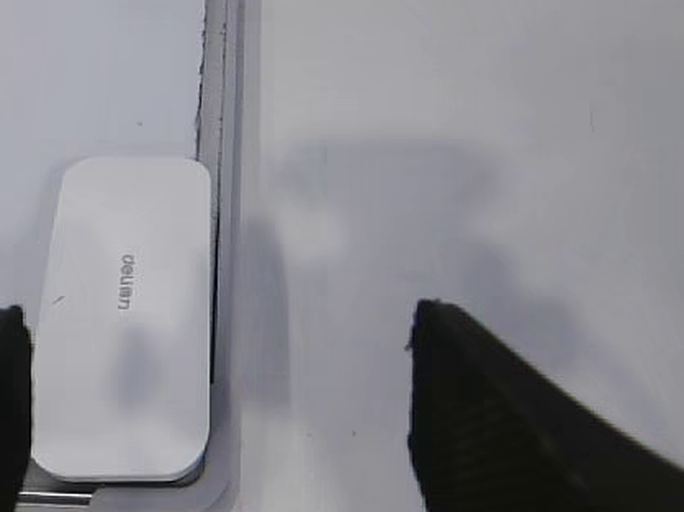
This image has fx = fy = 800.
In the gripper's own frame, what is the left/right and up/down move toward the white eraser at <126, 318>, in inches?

left by 1.2 inches / down by 3.5 inches

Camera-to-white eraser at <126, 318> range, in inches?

11.3 inches

